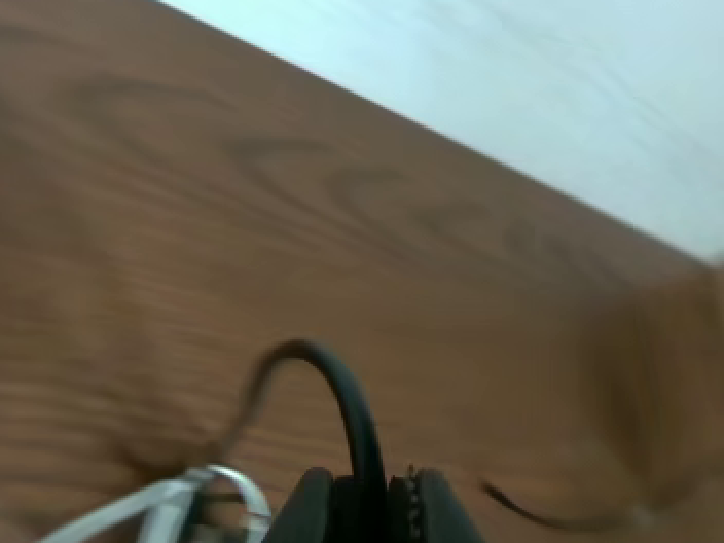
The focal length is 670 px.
Relative to the spot at pixel (179,293), how far back does the spot at pixel (247,17) sit? I need it in cm. Leave out the unit.

8.3

Estimate how far from the lens the spot at pixel (622,315) is. I need it in cm. Leave out the unit.

81.6

How much distance separates the camera from the spot at pixel (484,531)? I need it in cm. Leave out the unit.

53.0

What's the z-distance of the spot at pixel (332,239) from the camera? I need it in cm. Leave out the unit.

52.2

What distance separates the spot at pixel (17,356) from the spot at pixel (179,293)? I need it in cm. Leave out the unit.

10.2

How far away does the spot at pixel (685,256) sit from the point where this was shot? I need it in cm. Leave out the unit.

103.1

Is it more than 20 centimeters from the camera to the spot at pixel (17,356)? Write 1 for yes and 0 for no.

1

dist the spot at pixel (484,531) to the spot at pixel (332,239)? I need it in cm. Leave out the unit.

26.2

